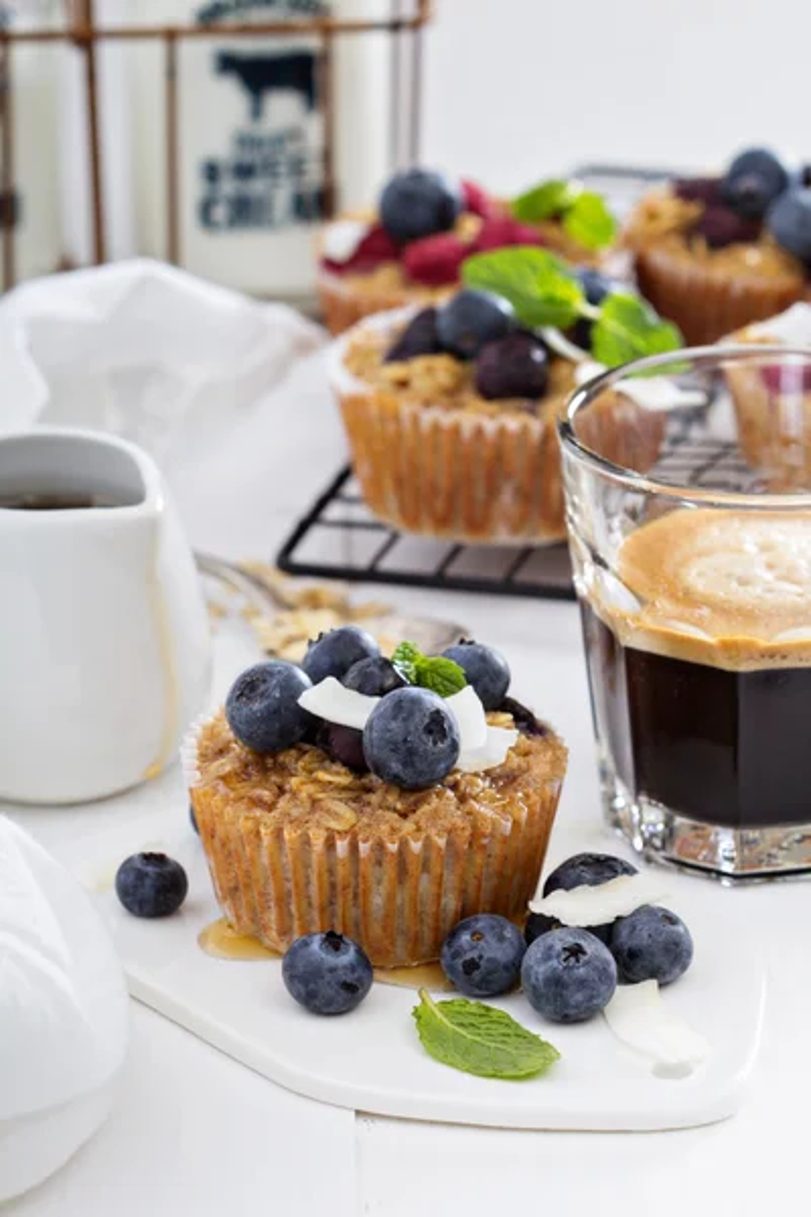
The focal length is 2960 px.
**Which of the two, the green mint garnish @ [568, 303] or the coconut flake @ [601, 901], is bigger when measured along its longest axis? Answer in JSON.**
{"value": "green mint garnish"}

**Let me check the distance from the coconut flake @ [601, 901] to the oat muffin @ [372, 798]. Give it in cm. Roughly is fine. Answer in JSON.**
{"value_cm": 4}

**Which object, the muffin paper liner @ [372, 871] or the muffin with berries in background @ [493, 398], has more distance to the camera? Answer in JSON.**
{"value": "muffin with berries in background"}

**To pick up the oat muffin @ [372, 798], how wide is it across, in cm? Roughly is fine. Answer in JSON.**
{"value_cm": 6}

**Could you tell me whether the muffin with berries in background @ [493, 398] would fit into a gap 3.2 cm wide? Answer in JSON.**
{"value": false}

